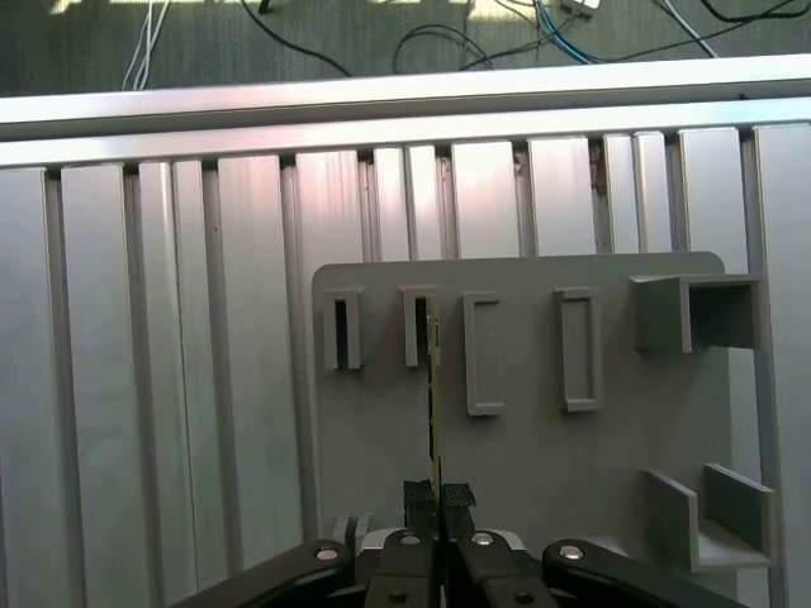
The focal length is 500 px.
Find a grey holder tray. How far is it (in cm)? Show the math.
Location: (584, 370)
Endpoints: (315, 425), (728, 411)
Size in the image = sqrt((728 - 315)**2 + (425 - 411)**2) = 413 px
True size ~ 20.7 cm
Depth = focal length * true size / size in the image = 500 * 20.7 / 413 = 25.1 cm
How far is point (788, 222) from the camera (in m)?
0.258
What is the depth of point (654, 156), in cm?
25.7
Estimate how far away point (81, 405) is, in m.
0.250
